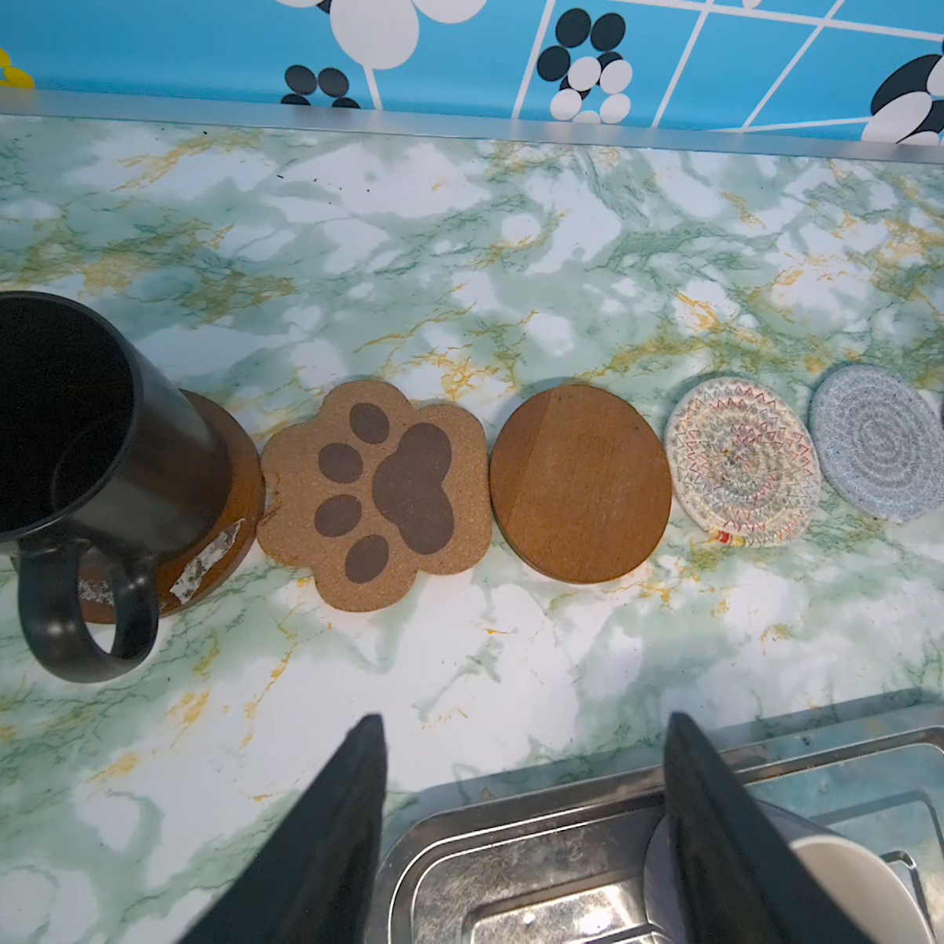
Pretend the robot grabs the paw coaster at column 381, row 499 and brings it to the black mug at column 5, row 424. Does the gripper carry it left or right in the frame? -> left
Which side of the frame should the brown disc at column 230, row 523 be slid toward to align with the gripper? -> right
